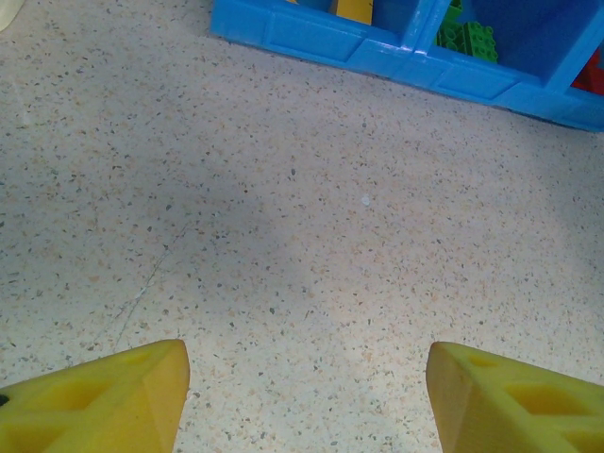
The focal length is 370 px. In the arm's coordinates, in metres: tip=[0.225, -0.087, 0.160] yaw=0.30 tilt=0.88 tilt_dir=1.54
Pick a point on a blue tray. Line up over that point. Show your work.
Blue tray: pixel (545, 38)
Going straight down, the gripper lands at: (219, 357)
Error right in the image ≈ 0.260 m
Error up in the image ≈ 0.275 m
Image right, in the arm's axes = (cos(yaw), sin(yaw)) = (cos(0.30), sin(0.30)) = (0.955, 0.296)
Image up, in the arm's axes = (-sin(yaw), cos(yaw)) = (-0.296, 0.955)
Move = error right * image right + error up * image up = 0.260 * (0.955, 0.296) + 0.275 * (-0.296, 0.955) = (0.167, 0.340) m
New position = tip + move = (0.225, -0.087) + (0.167, 0.340) = (0.392, 0.253) m
Length of the move = sqrt(0.167^2 + 0.340^2) = 0.379 m
Lined up before the move (within 0.02 m)? 0.379 >= 0.02, so no
